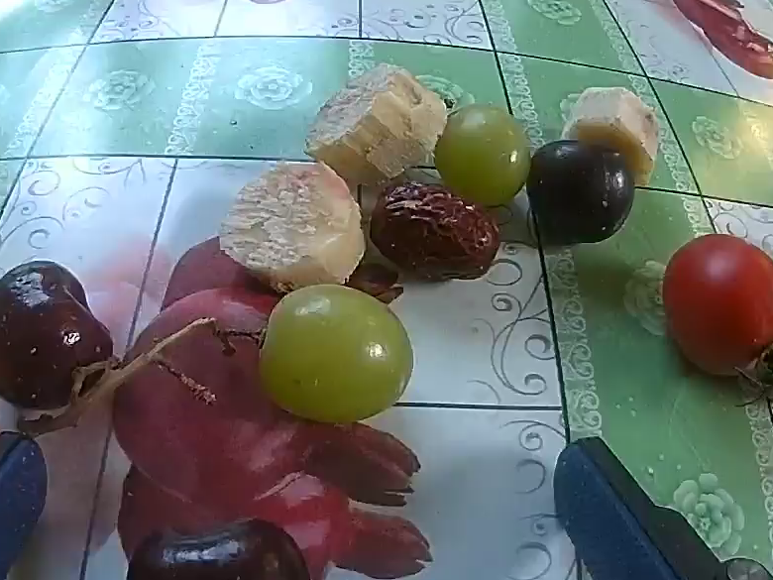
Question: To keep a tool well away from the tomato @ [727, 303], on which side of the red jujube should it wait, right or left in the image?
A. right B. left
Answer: B

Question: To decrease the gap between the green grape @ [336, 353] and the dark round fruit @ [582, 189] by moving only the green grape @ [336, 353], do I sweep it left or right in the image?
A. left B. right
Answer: B

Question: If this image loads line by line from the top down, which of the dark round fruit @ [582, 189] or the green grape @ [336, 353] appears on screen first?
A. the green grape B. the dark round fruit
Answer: B

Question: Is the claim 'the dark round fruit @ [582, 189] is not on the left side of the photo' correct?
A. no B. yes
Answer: B

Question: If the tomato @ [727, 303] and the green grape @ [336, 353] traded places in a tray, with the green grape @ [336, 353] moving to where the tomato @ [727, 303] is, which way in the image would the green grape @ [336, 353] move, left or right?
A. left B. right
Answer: B

